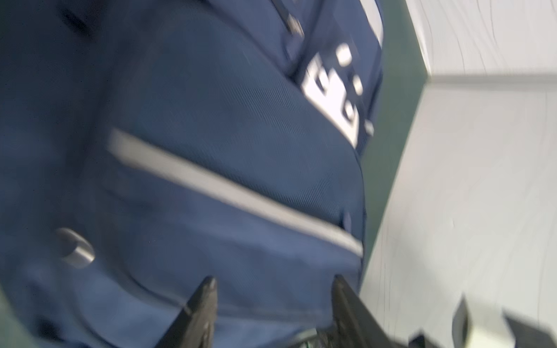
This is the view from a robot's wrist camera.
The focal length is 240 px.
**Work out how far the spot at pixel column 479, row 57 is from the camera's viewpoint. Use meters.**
Maybe 0.616 m.

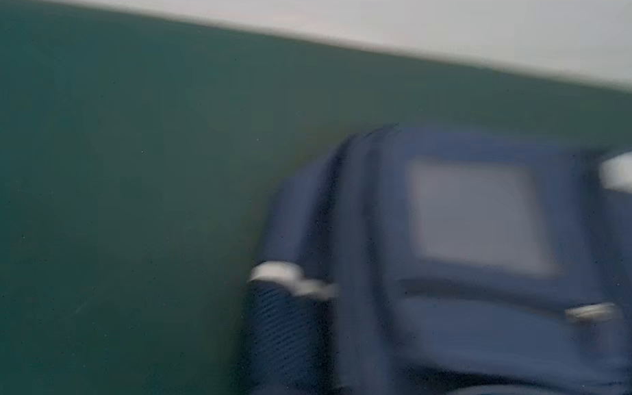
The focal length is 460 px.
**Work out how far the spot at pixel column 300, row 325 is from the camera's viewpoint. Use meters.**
Maybe 0.266 m.

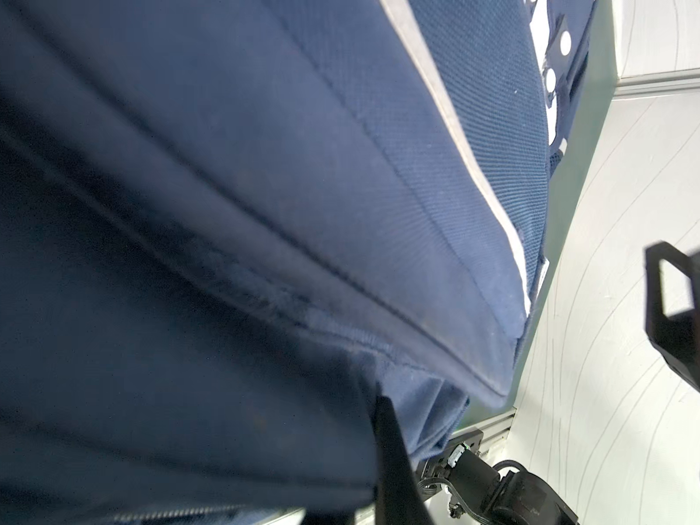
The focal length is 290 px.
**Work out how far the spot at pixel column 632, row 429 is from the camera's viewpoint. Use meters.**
Maybe 0.532 m.

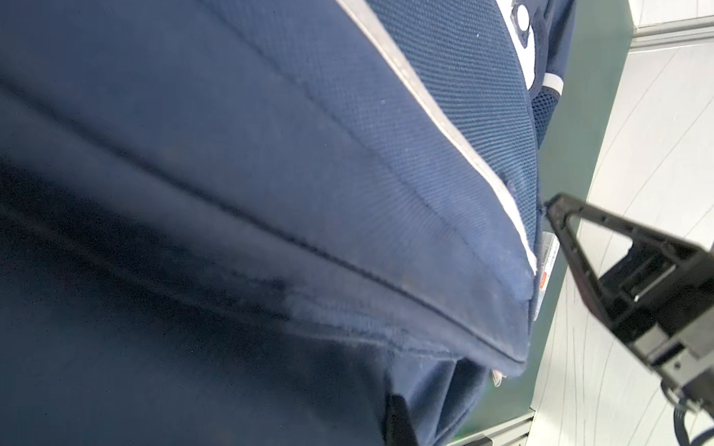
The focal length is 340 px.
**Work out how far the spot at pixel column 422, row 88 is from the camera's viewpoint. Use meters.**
Maybe 0.087 m.

